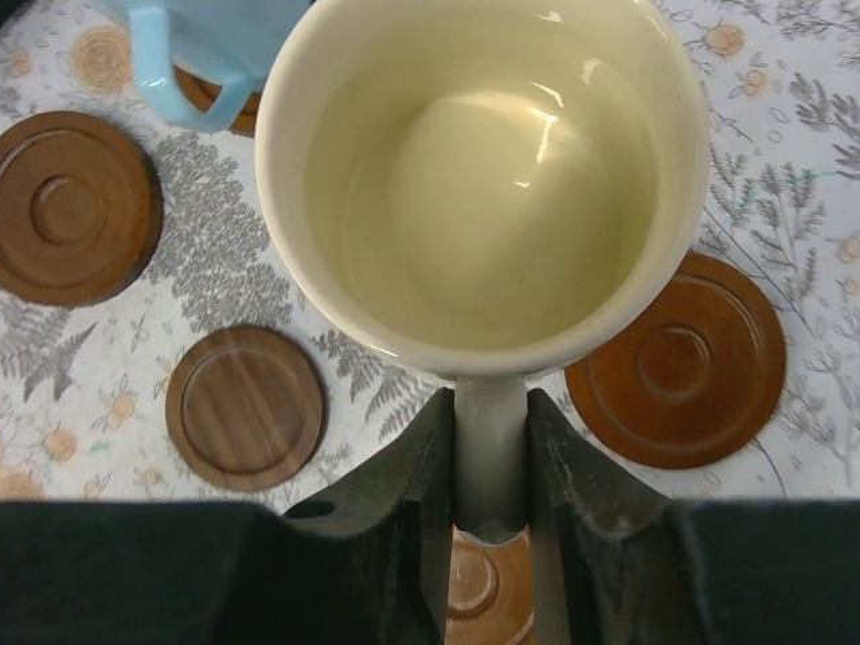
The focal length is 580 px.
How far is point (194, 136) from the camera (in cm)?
32.5
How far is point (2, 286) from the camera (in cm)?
32.2
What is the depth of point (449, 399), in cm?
13.3
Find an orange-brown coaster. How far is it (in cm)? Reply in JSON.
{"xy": [676, 389], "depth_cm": 29.4}
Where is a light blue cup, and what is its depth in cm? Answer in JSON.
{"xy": [222, 36], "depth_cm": 24.3}
